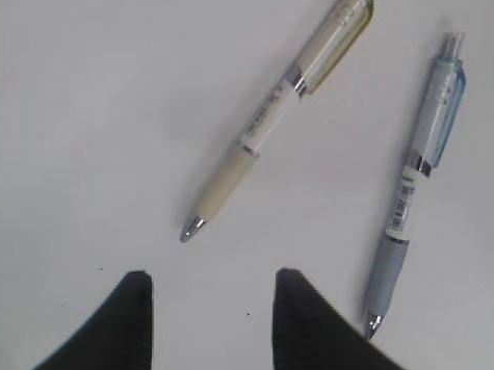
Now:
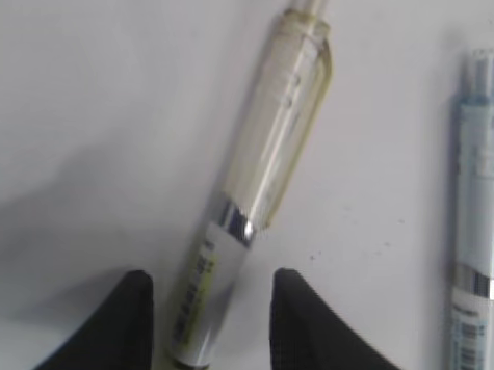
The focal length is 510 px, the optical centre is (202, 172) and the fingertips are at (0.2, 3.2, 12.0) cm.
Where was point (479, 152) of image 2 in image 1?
[439, 87]
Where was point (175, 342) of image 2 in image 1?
[246, 135]
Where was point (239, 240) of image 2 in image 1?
[295, 90]
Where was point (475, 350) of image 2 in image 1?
[406, 202]
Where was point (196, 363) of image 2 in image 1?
[254, 149]
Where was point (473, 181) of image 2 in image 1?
[431, 103]
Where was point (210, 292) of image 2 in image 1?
[273, 114]
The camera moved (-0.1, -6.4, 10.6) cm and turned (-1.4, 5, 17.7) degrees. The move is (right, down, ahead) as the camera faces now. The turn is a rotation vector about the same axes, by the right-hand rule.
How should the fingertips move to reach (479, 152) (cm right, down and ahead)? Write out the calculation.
Match in image 1: (439, 87)
Lens distortion: small
With the camera's turn undone = (439, 87) rotated by (1.4, -5, -17.7) degrees = (351, 18)
Shift in y = 18 - 152 = -134 px
Pixels from centre = 18 - 172 = -154 px
Depth = (focal length · move down - pixels from centre · move ahead) / shift = (510 · (-6.4) - (-154) · 10.6) / (-134) = (-3264 - (-1632.4)) / (-134) = -1631.6 / (-134) = 12.2 cm
Right of the camera = (x - centre x) · depth / focal length = (479 - 202) · 12.2 / 510 = 6.6 cm
Down from the camera = (y - centre y) · depth / focal length = (152 - 172) · 12.2 / 510 = -0.5 cm
From the fingertips = (right, down, depth) - fingertips = (6.6, -0.5, 12.2) - (0.2, 3.2, 12.0) = (6.4, -3.7, 0.2) cm
Would the fingertips close on that exact spot? no
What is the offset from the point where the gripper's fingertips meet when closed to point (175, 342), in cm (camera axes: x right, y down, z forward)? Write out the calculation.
Match in image 1: (246, 135)
Lens distortion: small
With the camera's turn undone = (246, 135) rotated by (1.4, -5, -17.7) degrees = (187, 118)
Shift in y = 118 - 342 = -224 px
Pixels from centre = 118 - 172 = -54 px
Depth = (focal length · move down - pixels from centre · move ahead) / shift = (510 · (-6.4) - (-54) · 10.6) / (-224) = (-3264 - (-572.4)) / (-224) = -2691.6 / (-224) = 12.0 cm
Right of the camera = (x - centre x) · depth / focal length = (175 - 202) · 12.0 / 510 = -0.6 cm
Down from the camera = (y - centre y) · depth / focal length = (342 - 172) · 12.0 / 510 = 4.0 cm
From the fingertips = (right, down, depth) - fingertips = (-0.6, 4.0, 12.0) - (0.2, 3.2, 12.0) = (-0.8, 0.8, 0.0) cm
Would the fingertips close on that exact spot? yes
